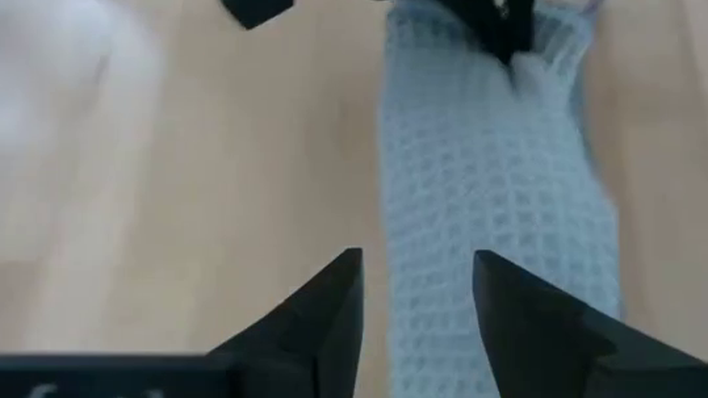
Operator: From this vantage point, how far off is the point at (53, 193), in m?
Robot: 0.268m
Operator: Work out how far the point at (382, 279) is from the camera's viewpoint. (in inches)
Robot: 7.3in
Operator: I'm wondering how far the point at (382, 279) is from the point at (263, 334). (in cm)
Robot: 12.4cm
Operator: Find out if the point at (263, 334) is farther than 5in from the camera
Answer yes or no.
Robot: no
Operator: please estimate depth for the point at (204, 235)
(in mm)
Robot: 224mm
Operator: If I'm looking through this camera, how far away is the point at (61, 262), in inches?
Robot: 9.7in
